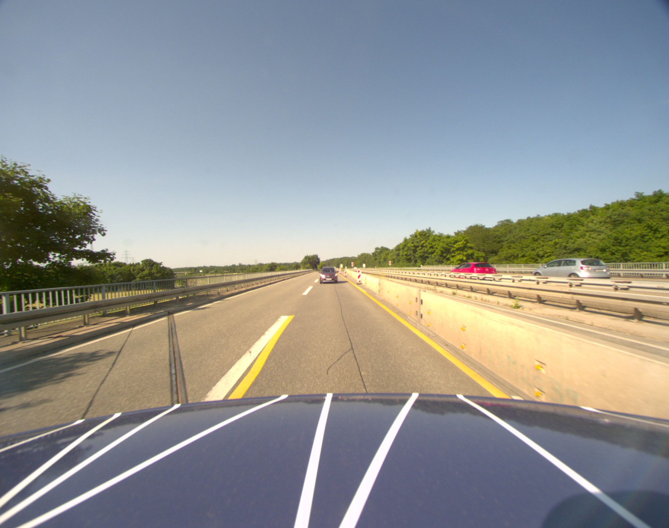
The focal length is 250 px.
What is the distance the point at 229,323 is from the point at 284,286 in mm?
13526

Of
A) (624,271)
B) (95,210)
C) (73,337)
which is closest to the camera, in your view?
(73,337)

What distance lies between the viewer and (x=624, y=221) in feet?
116

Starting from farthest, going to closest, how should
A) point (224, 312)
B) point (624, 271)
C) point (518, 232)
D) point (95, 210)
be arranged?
point (518, 232) → point (624, 271) → point (95, 210) → point (224, 312)

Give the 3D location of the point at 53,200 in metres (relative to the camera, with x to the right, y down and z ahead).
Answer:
(-10.44, -2.33, 9.24)

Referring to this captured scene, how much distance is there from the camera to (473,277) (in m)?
14.7

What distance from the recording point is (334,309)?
9.64 meters

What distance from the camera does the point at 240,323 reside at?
7494mm

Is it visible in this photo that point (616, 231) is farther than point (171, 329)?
Yes

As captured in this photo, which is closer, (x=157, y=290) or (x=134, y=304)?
(x=134, y=304)

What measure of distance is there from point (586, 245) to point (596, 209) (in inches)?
478

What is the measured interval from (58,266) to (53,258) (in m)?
0.56

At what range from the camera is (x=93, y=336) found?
5.99m

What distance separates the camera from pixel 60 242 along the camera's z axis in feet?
28.8

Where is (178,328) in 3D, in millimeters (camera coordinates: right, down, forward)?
(-4331, 1801, 6919)

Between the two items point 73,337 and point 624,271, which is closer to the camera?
point 73,337

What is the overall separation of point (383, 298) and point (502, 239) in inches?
2604

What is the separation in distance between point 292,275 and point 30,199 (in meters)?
34.5

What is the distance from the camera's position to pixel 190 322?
25.0 ft

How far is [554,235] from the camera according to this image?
50.5 metres

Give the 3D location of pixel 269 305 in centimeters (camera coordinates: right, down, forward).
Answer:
(-281, 180, 1085)

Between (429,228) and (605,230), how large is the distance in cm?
3368

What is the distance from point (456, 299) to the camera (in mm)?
12169
